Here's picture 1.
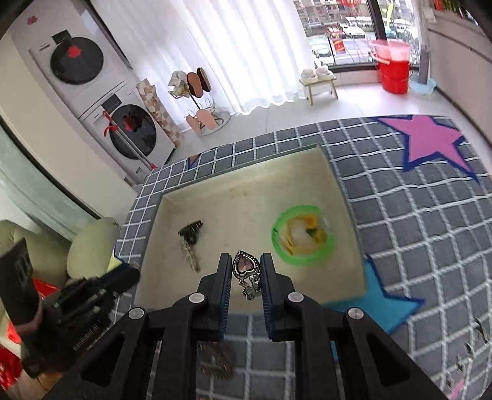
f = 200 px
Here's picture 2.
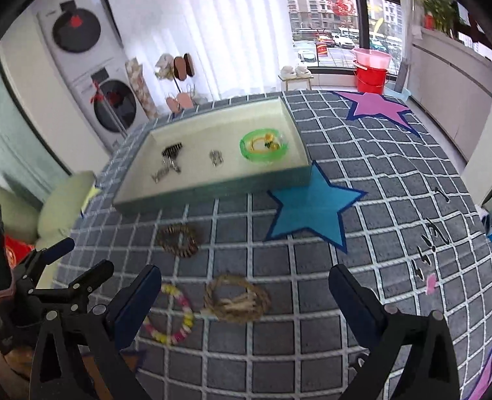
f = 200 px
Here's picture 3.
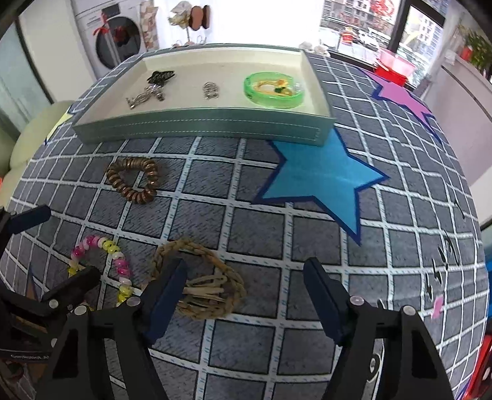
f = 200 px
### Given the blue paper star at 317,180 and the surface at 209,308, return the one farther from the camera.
blue paper star at 317,180

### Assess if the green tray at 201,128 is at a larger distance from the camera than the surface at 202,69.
No.

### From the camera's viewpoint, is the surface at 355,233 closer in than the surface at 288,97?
Yes.

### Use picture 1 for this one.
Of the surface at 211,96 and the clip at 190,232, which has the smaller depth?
clip at 190,232

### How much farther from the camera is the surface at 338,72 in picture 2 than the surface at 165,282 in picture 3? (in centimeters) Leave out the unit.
143.4

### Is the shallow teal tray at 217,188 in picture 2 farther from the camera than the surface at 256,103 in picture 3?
Yes.

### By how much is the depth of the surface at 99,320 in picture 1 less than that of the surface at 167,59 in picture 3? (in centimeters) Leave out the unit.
16.3

